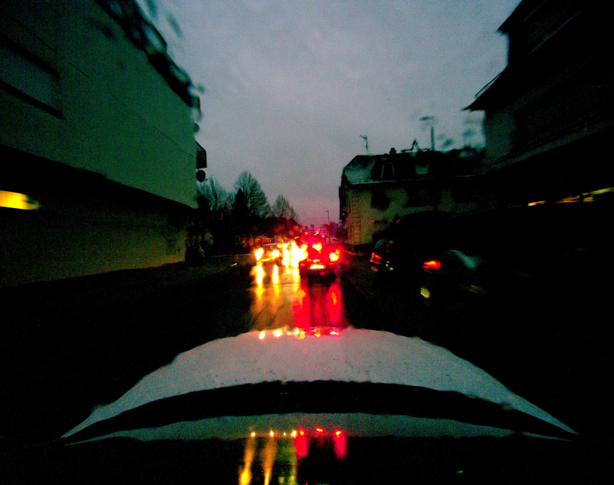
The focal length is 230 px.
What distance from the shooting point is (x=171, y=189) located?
37.2 ft

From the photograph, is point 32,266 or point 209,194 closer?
point 32,266

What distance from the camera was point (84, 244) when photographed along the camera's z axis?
7.64 m

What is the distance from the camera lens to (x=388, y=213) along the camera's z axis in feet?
70.0

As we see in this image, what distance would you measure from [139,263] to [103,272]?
5.81 ft

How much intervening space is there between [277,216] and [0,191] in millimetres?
49777

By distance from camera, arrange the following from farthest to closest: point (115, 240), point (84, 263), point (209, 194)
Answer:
point (209, 194)
point (115, 240)
point (84, 263)

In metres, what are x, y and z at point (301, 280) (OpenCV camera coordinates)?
(-0.42, 1.64, 9.56)

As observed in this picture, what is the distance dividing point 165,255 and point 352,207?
1596 centimetres

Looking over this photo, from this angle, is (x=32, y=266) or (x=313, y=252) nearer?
(x=32, y=266)

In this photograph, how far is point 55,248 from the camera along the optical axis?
6791 mm

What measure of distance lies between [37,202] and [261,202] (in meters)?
27.3

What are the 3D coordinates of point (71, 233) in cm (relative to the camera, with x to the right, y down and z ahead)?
(-759, -23, 726)

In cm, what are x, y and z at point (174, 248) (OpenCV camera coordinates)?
(-758, 38, 1274)

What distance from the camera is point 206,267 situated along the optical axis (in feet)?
49.2

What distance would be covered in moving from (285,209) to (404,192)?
36.1m

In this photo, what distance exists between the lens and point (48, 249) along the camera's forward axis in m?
6.62

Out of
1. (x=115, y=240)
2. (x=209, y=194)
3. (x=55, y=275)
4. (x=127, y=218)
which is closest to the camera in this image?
(x=55, y=275)

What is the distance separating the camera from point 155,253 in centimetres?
1118

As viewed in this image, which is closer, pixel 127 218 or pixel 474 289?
pixel 474 289

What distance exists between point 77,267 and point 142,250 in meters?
2.93

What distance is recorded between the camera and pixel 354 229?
21601mm

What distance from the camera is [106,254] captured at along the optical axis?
27.8ft
